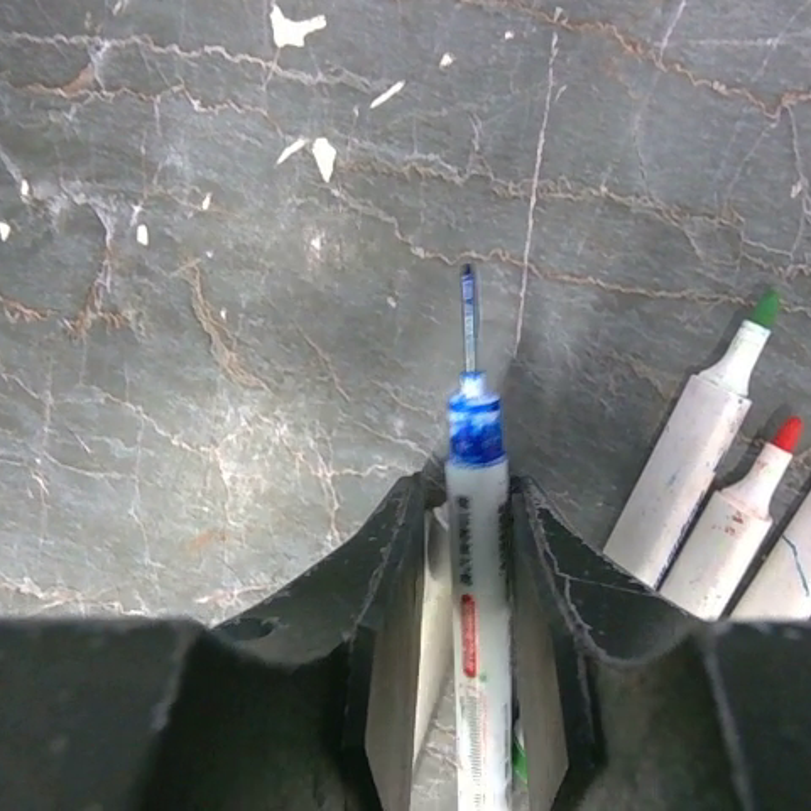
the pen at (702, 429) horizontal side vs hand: Right
